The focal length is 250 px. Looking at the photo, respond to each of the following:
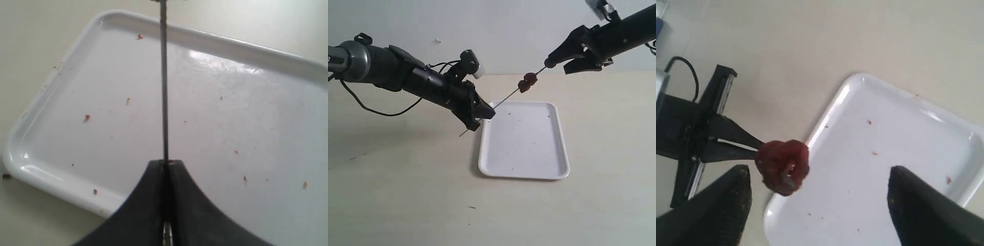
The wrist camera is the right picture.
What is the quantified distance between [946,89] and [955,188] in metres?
0.10

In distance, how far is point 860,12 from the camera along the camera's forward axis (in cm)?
37.5

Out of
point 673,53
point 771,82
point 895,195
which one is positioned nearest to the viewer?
point 895,195

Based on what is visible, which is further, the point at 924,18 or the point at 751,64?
the point at 751,64

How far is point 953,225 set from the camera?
0.234 feet

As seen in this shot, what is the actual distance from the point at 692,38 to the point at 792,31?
1.498 ft

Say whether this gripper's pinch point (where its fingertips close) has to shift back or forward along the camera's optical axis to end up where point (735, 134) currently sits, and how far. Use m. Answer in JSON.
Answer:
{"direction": "forward", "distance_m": 0.128}

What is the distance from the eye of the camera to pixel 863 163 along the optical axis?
297mm

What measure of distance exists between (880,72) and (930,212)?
259mm

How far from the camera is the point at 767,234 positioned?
0.35 meters

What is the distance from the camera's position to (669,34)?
3.022ft

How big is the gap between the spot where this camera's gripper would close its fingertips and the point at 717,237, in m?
0.05

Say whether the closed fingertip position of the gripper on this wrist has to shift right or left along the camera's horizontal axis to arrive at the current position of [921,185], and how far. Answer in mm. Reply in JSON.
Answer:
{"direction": "right", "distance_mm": 39}

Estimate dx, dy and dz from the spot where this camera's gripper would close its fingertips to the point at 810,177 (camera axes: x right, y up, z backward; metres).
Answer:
(-0.011, -0.055, -0.218)

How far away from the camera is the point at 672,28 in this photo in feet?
3.02

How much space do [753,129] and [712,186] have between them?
0.37 m

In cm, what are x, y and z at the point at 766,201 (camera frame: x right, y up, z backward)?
(-7.9, -13.2, -38.1)

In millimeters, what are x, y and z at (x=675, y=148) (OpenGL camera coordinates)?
(-136, -34, -242)

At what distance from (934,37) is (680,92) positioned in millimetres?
660

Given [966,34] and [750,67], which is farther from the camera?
[750,67]

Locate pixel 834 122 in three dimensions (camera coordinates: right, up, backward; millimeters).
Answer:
(20, -13, -340)

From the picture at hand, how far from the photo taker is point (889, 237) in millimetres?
257

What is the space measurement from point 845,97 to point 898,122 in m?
0.08

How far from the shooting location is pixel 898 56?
31.3cm

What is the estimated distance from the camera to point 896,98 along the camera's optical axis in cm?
29.5

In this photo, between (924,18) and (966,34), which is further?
(924,18)

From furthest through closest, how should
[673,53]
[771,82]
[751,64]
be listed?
[673,53] > [751,64] > [771,82]
